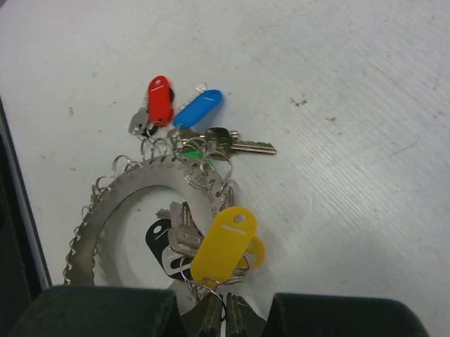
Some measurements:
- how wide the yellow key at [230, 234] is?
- 2.1 centimeters
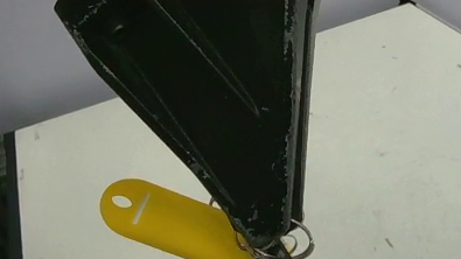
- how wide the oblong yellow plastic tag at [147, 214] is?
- 1.6 centimeters
